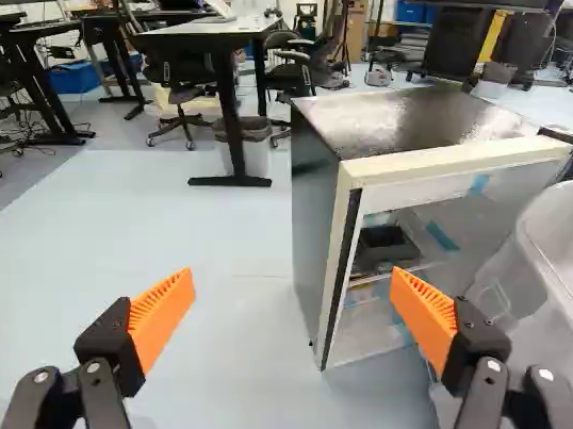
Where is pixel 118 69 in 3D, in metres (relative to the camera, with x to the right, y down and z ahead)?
(-2.123, -1.836, 3.271)

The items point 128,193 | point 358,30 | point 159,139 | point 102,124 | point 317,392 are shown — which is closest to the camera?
point 317,392

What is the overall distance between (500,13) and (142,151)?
4.812m

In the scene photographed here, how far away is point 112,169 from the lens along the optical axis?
2.020 m

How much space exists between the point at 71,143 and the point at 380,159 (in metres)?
3.033

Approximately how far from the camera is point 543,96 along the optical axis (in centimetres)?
333.5

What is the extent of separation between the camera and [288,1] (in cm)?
438.3

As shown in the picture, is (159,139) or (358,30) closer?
(159,139)

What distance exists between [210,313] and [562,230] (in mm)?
1099

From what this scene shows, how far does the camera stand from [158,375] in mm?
887

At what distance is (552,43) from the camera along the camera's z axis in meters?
3.354

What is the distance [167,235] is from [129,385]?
1.426 meters

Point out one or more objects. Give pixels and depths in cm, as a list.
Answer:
- mini fridge (316, 207): 55.5 cm

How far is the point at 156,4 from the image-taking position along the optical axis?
1943 mm

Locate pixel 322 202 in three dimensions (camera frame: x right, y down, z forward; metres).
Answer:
(0.073, -0.023, 0.516)

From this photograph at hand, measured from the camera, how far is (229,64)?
1.191m

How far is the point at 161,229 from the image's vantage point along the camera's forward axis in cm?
145.9

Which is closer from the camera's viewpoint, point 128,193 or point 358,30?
point 128,193
